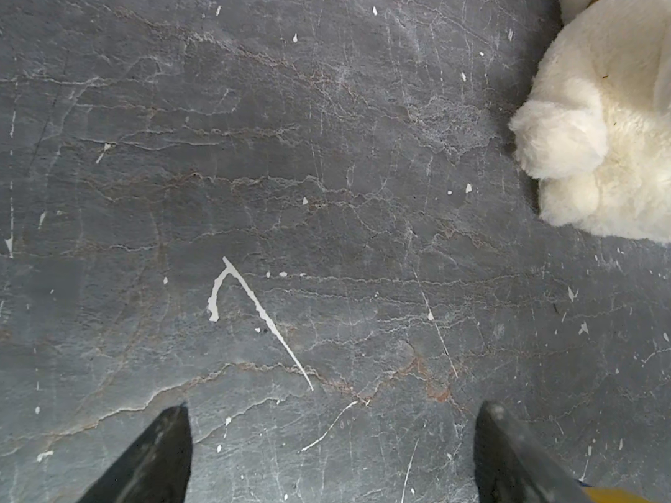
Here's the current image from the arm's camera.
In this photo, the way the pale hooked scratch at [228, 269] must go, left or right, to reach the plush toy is right.
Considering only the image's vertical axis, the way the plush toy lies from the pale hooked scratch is up.
